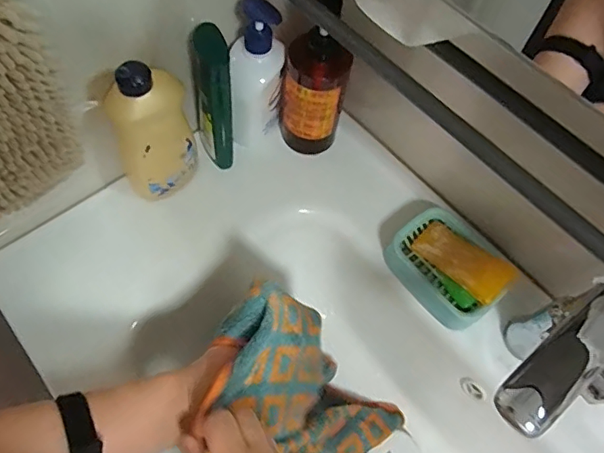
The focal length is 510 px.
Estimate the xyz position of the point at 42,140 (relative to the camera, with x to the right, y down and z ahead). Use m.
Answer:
(-0.223, -0.074, 0.428)

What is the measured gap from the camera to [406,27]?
1.197 feet

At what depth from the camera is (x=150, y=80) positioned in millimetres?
472

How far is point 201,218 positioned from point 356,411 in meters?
0.302

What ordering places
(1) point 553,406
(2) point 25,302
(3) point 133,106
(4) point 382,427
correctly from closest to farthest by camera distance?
1. (1) point 553,406
2. (3) point 133,106
3. (2) point 25,302
4. (4) point 382,427

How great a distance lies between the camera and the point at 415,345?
0.714m

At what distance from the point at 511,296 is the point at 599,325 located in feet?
0.720

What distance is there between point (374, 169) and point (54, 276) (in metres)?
0.426

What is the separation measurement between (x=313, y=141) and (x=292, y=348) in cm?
27.9

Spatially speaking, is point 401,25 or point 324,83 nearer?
point 401,25

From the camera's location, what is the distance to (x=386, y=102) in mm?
691

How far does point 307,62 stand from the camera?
56.9 centimetres

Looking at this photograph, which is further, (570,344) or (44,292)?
(44,292)

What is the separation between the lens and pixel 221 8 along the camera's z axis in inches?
21.34

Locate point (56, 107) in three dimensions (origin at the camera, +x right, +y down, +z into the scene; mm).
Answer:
(-207, -100, 420)

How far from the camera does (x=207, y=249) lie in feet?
1.972

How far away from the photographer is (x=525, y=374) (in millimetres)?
371

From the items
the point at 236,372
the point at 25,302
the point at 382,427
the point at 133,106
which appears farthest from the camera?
the point at 382,427

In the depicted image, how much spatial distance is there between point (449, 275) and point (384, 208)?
0.164m

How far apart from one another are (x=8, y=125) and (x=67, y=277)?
0.225 m

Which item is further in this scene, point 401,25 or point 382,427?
point 382,427

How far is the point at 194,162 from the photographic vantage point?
619mm

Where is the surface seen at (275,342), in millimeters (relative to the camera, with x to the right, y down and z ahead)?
(-24, 104, 467)
